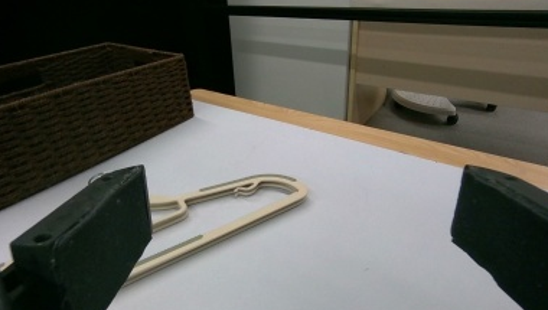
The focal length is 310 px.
the spot at pixel column 362, row 25 distance to camera (mm)	1418
real distance the spot at pixel column 545, row 36 to the spot at pixel column 28, row 211 (mm)	1504
the spot at pixel column 126, row 61 vs the spot at pixel column 545, row 36 nearer	spot at pixel column 126, row 61
the spot at pixel column 421, row 16 vs the spot at pixel column 28, row 211 nearer camera	spot at pixel column 28, row 211
